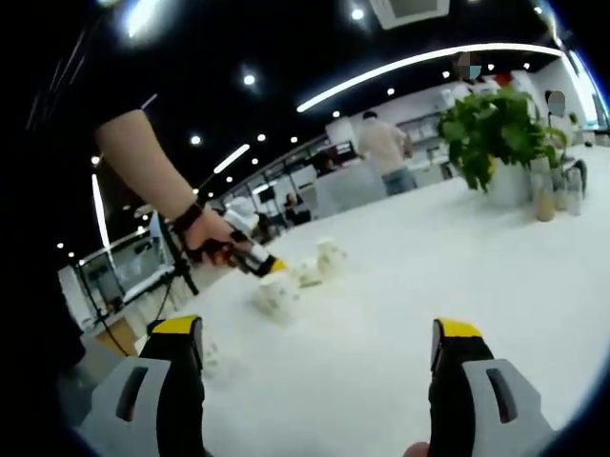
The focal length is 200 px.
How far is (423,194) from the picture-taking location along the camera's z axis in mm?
822

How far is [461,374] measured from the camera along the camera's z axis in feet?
0.152

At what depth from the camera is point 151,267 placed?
13.276 ft

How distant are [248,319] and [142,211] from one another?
6116 millimetres

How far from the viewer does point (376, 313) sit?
26.2 centimetres

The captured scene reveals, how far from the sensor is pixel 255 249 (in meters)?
0.370

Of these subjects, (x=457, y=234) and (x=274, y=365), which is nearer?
(x=274, y=365)

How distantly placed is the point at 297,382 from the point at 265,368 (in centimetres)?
6.2

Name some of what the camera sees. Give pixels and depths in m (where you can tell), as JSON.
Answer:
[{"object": "plant", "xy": [491, 129]}, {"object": "person", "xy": [381, 157], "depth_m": 2.253}, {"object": "cup", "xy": [277, 294], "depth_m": 0.311}]

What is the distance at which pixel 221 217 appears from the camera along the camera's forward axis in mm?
377

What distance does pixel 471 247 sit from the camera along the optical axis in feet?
0.953

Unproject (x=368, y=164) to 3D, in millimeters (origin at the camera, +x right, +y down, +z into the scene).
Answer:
(319, -409, 1147)

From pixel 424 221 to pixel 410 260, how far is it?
221mm

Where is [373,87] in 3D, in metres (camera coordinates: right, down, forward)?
(1.345, -3.391, 3.705)

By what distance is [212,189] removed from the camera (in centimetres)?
561.2

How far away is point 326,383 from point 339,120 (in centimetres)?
563.0

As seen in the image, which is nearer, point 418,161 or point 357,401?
point 357,401

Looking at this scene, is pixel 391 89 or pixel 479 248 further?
pixel 391 89
